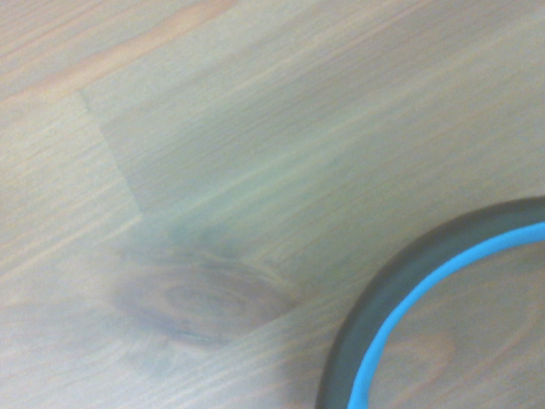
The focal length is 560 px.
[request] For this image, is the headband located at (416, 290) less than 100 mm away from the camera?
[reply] no
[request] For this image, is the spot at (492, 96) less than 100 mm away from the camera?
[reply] no
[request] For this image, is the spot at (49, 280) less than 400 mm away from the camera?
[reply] yes
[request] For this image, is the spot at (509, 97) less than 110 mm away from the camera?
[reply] no
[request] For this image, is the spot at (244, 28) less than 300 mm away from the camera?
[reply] yes
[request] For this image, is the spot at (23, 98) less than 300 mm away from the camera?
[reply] yes
